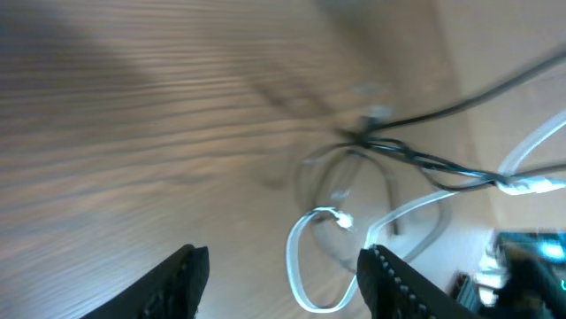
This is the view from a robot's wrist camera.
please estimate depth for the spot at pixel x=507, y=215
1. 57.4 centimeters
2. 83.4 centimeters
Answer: 2
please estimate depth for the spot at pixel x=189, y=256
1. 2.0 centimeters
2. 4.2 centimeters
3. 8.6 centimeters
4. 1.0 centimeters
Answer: 3
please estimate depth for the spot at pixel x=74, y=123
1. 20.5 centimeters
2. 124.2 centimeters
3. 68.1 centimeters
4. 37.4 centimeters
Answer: 1
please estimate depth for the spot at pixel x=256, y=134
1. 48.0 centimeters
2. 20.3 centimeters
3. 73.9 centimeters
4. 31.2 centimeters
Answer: 4
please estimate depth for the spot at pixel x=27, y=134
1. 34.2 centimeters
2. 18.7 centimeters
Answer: 2
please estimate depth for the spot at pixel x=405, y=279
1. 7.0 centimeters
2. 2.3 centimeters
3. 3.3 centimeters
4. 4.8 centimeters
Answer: 1
